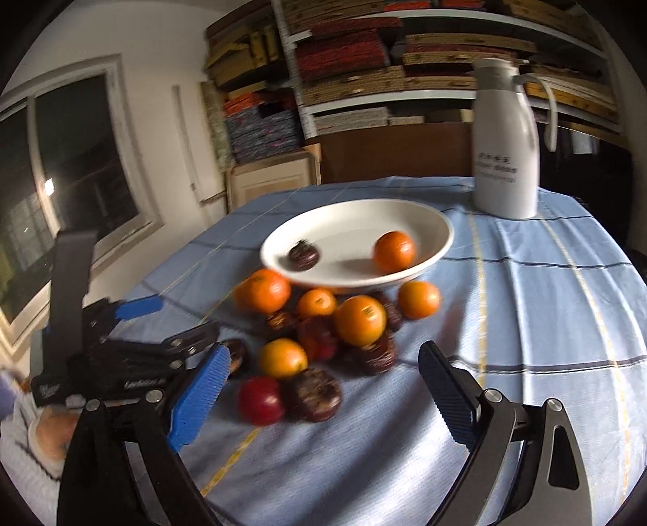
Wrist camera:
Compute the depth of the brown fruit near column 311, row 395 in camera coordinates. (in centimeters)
15.3 centimeters
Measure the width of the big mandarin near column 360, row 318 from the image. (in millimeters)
37 millimeters
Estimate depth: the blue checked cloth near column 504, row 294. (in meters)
0.214 meters
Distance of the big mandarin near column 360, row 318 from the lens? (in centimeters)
16.9 centimeters
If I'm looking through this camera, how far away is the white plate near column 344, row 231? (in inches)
15.7 inches
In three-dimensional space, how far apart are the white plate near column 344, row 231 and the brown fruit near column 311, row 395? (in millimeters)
292 millimeters
